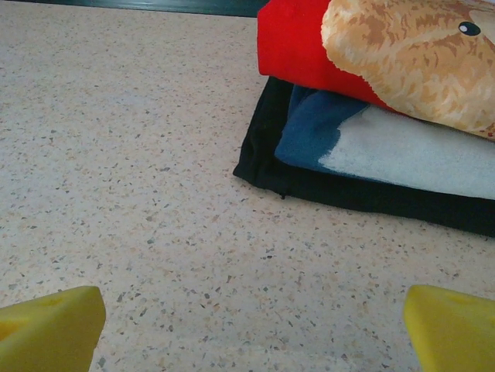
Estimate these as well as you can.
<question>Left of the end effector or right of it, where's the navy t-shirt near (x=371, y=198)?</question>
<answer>Right</answer>
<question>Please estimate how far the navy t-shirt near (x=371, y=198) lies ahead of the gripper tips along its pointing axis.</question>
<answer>111 millimeters</answer>
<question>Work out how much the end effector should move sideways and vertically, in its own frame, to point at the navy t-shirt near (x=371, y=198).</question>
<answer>Right by 80 millimeters / down by 23 millimeters</answer>
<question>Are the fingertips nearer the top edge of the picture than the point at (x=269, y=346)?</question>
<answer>Yes</answer>
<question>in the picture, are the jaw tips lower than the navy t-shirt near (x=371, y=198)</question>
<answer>Yes</answer>
